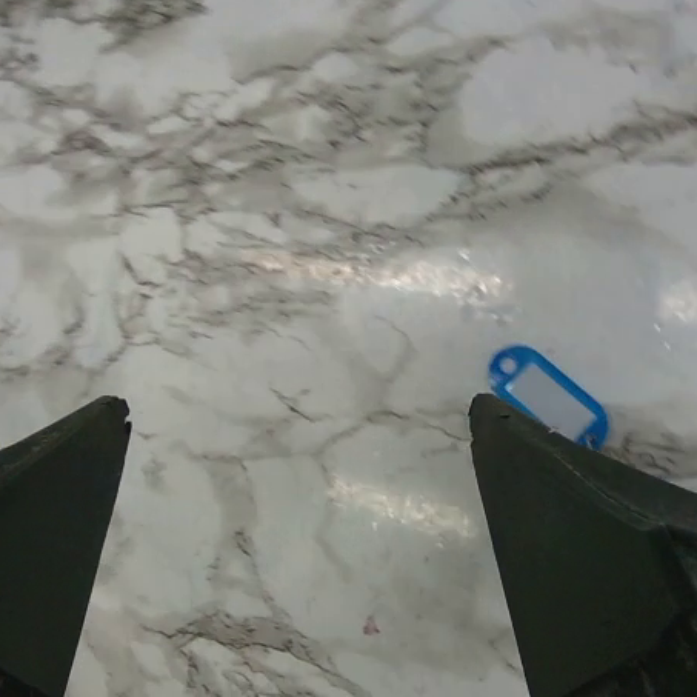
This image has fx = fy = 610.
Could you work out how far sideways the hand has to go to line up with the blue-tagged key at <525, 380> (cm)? Right 8 centimeters.
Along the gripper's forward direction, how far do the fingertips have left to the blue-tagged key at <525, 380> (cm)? 5 centimeters.
